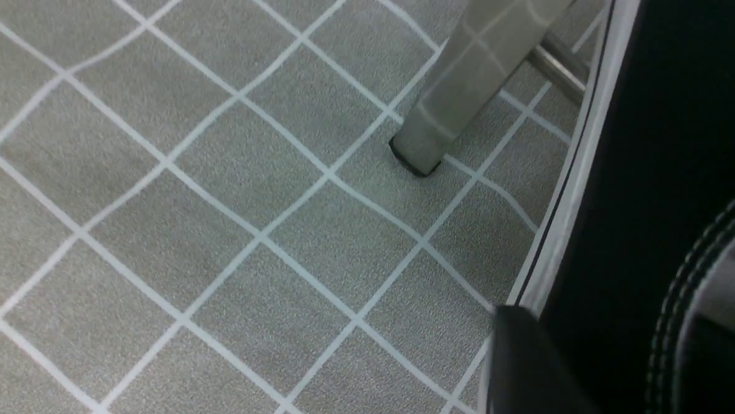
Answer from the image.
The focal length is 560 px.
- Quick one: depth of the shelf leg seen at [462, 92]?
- Looks like 18 centimetres.
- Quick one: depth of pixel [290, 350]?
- Looks like 20 centimetres.
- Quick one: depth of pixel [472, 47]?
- Looks like 17 centimetres.
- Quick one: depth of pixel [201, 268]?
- Looks like 20 centimetres.
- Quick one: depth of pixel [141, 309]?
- Looks like 20 centimetres.
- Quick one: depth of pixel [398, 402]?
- Looks like 20 centimetres.
